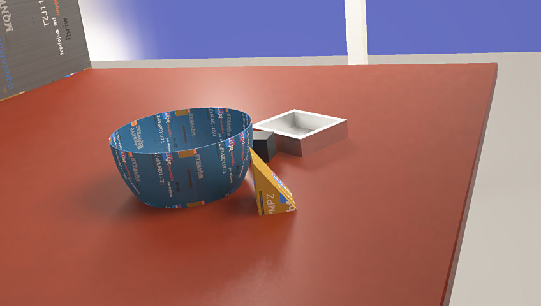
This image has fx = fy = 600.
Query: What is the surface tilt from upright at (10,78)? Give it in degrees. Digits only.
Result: 0
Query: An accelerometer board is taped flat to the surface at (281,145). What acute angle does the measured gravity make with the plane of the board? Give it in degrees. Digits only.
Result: 0
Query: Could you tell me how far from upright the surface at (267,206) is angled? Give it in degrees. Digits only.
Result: 0
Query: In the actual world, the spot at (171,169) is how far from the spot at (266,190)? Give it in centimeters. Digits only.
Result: 10.4
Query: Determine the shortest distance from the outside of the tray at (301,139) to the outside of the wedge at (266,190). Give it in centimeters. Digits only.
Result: 10.2
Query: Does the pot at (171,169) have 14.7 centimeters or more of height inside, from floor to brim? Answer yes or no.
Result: No.
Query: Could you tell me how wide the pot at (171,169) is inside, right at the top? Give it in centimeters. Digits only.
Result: 16.5
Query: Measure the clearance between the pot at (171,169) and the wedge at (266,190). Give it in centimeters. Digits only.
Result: 1.0
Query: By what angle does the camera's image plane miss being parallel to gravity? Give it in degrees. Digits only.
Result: 20
